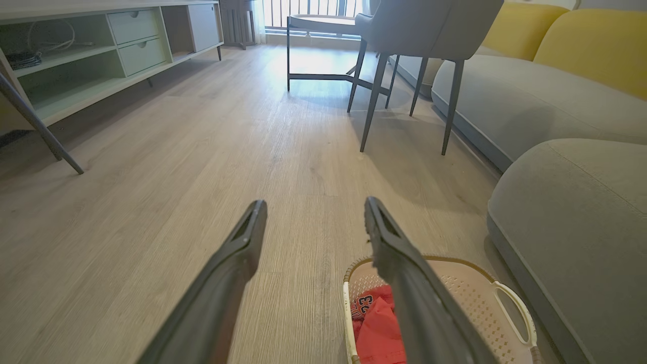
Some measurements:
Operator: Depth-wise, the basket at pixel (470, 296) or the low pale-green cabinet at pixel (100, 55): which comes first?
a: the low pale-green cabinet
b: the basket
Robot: b
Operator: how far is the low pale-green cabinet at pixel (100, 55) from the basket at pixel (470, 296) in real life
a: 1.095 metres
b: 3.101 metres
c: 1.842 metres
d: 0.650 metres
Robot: c
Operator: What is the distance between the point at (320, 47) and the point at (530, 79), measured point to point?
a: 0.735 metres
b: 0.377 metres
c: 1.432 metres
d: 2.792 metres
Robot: d
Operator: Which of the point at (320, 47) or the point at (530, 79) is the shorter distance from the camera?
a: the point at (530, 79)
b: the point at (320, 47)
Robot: a
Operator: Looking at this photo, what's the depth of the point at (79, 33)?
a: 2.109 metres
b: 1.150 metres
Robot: b
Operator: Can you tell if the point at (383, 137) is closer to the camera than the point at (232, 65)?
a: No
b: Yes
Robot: b
